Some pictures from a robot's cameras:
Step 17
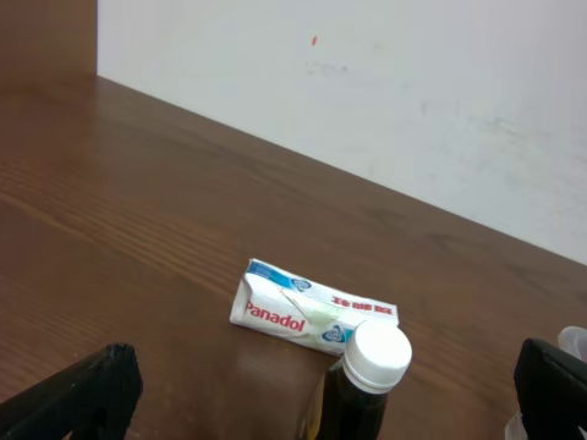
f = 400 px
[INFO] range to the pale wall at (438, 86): 21.0 in
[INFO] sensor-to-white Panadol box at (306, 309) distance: 11.7 in
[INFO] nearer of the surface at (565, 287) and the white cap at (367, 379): The white cap at (367, 379)
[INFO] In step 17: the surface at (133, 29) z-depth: 25.7 in
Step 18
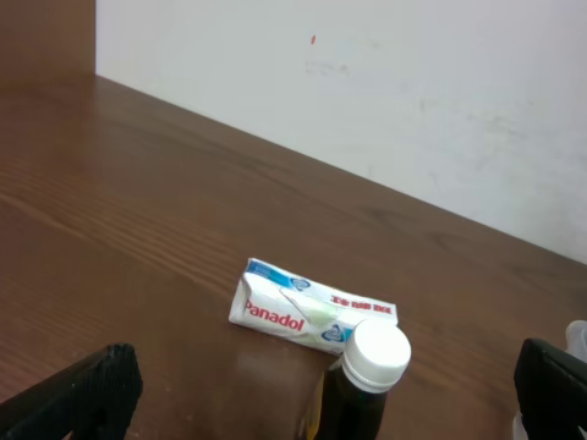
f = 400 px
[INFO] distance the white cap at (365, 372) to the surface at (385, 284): 9.5 in
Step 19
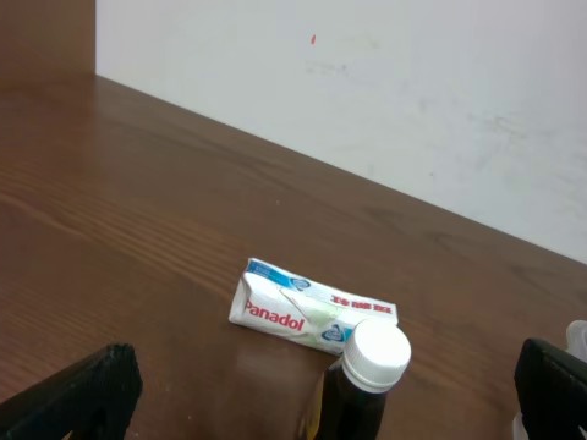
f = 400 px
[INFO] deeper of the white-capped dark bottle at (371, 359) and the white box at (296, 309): The white box
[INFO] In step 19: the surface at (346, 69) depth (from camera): 22.3 in
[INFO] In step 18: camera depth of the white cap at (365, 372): 7.1 in
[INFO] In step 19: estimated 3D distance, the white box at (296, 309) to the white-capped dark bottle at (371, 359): 4.9 in
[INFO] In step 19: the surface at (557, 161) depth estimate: 20.6 in
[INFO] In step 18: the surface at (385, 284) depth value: 16.2 in
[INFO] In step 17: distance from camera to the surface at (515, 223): 22.8 in
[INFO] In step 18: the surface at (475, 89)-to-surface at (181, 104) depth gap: 6.4 in
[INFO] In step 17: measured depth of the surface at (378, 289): 15.9 in
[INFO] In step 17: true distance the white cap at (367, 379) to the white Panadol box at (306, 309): 4.7 in
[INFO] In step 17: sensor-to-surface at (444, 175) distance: 23.0 in
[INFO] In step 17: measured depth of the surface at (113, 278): 13.1 in
